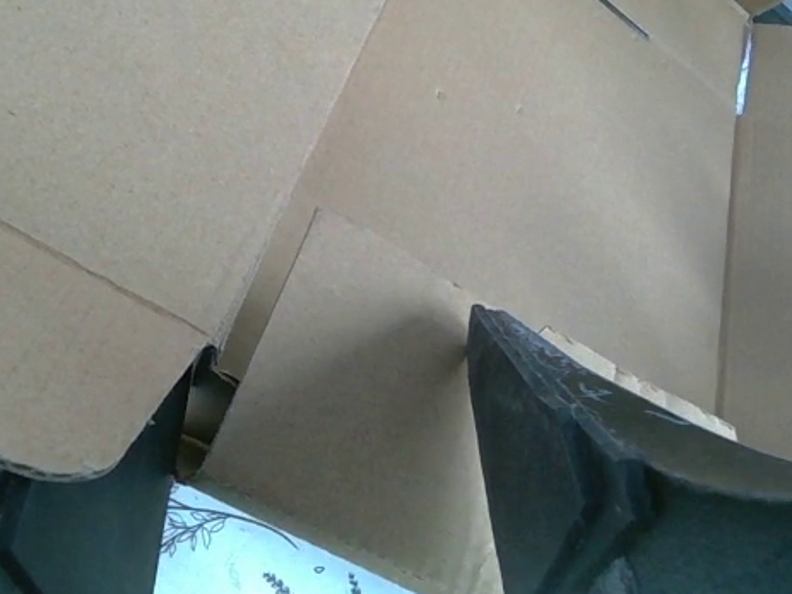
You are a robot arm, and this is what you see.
<question>From fingertips to the box near 356,380, what's the distance (mm)? Roughly is fine.</question>
<answer>About 18mm from the box near 356,380.</answer>
